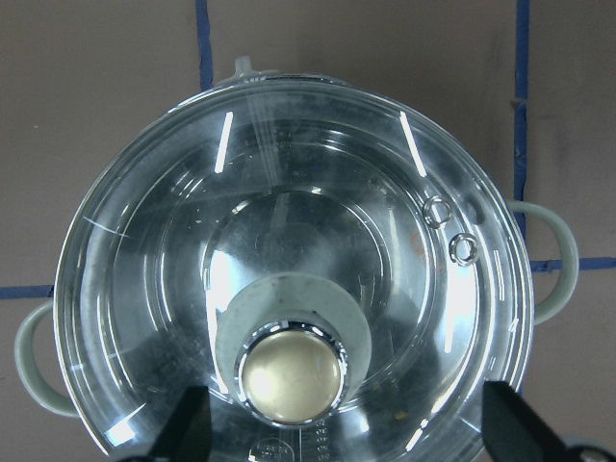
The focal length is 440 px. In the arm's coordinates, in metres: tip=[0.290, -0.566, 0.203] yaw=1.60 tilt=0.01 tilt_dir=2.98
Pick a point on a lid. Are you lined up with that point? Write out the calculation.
Lid: at (372, 255)
Where the gripper would land: (341, 383)
Gap right in the picture ≈ 0.024 m
Gap up in the picture ≈ 0.037 m
Picture right, in the arm's axes = (cos(yaw), sin(yaw)) = (cos(1.60), sin(1.60)) = (-0.029, 1.000)
Picture up, in the arm's axes = (-sin(yaw), cos(yaw)) = (-1.000, -0.029)
Move = gap right × picture right + gap up × picture up = 0.024 × (-0.029, 1.000) + 0.037 × (-1.000, -0.029) = (-0.038, 0.023) m
Target = tip + move = (0.290, -0.566) + (-0.038, 0.023) = (0.252, -0.543) m
Length of the move = √((-0.038)² + 0.023²) = 0.044 m
Lined up (within 0.02 m)? 0.044 ≥ 0.02, so no
